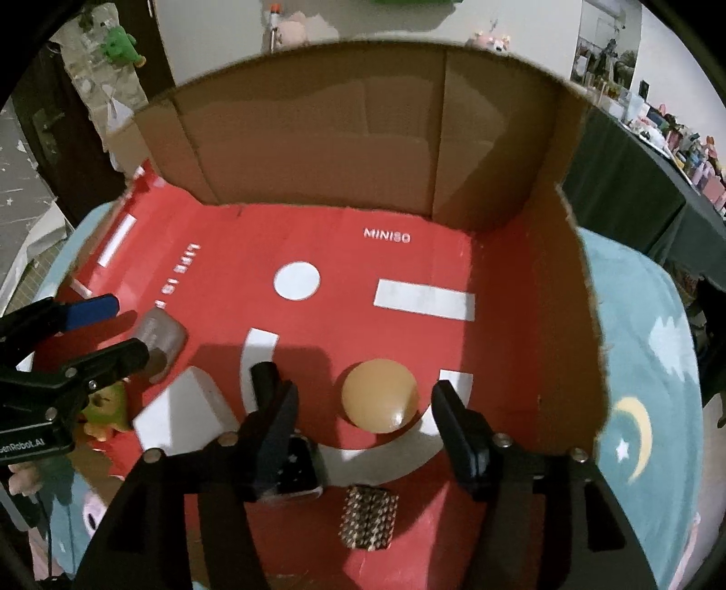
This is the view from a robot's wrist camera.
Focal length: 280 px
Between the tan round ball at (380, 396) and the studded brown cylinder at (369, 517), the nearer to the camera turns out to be the studded brown cylinder.
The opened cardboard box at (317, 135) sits 16.5 cm from the camera.
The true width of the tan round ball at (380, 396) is 3.8 cm.
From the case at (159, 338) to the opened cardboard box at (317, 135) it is 17.6 cm.
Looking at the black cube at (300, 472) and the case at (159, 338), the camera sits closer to the black cube.
